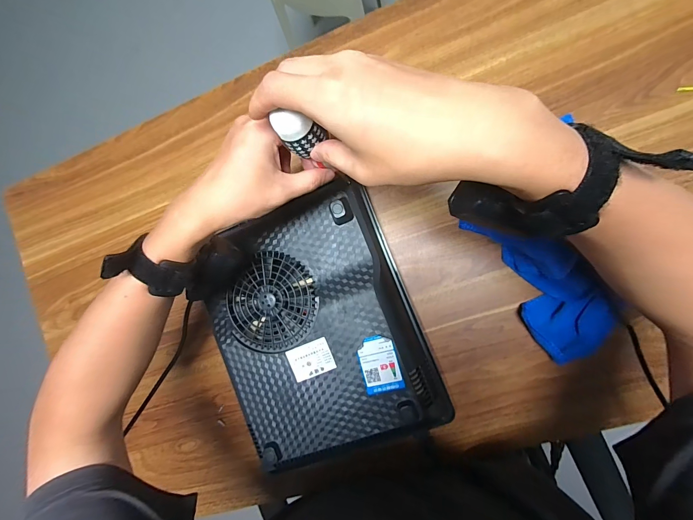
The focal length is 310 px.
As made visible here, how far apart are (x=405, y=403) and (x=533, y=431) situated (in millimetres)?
178

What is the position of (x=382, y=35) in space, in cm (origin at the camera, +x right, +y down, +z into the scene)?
(4.8, -29.9, 41.1)

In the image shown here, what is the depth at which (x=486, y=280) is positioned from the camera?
393 millimetres

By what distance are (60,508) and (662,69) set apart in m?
0.74

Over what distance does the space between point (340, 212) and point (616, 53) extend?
0.38 m

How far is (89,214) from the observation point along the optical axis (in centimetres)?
50.4

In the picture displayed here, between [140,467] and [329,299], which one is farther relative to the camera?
[140,467]

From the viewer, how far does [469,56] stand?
15.45 inches

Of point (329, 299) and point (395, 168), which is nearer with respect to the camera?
point (395, 168)

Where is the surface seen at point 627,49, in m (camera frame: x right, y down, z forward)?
(0.332, -0.250, 0.365)

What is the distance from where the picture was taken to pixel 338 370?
14.81 inches

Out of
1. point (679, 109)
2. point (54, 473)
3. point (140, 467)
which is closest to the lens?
point (54, 473)

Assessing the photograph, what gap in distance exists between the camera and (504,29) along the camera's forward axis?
385mm

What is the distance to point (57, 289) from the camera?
0.52 meters

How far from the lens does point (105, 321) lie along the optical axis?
0.26 m

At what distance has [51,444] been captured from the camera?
26.6 centimetres

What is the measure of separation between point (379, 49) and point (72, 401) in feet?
1.68

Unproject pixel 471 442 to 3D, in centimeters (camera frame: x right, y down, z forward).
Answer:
(16.0, 23.4, 39.6)

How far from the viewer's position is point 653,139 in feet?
1.19

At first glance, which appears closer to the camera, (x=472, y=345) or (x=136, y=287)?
(x=136, y=287)

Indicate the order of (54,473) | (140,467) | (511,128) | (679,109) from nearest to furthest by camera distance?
(511,128) < (54,473) < (679,109) < (140,467)

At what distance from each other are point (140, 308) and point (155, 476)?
39.1 cm

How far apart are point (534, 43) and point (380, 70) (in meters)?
0.34
